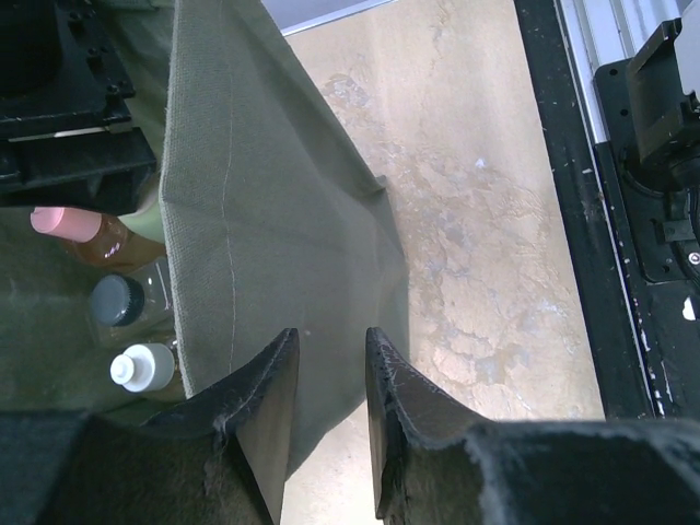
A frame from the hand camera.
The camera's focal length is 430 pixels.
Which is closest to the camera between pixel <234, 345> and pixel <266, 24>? Pixel <234, 345>.
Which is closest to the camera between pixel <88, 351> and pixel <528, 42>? Pixel <88, 351>.
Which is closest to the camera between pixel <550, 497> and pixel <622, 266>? Pixel <550, 497>.
